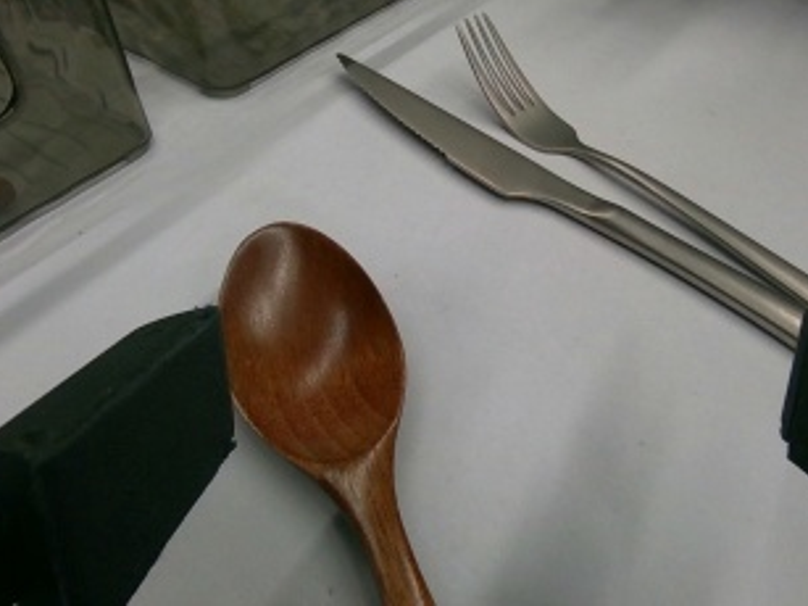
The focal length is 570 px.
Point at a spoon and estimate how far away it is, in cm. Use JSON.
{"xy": [317, 357], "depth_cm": 14.1}
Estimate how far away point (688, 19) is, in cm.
30.2
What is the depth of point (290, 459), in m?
0.121
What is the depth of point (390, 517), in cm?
11.5
